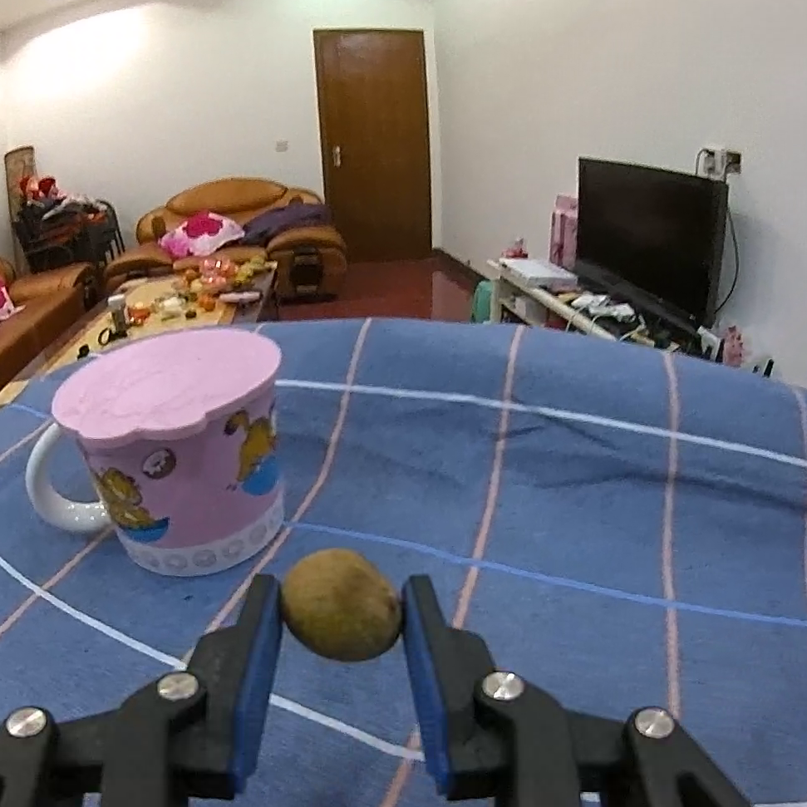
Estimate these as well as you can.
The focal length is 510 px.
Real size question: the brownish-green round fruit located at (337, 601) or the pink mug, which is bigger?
The pink mug.
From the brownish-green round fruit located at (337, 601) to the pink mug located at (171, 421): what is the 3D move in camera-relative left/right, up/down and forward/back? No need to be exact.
Left: 58mm, up: 44mm, forward: 63mm.
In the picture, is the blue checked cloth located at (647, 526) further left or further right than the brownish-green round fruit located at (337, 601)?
Right.
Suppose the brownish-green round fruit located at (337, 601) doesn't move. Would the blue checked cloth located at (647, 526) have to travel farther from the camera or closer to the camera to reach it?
Closer.
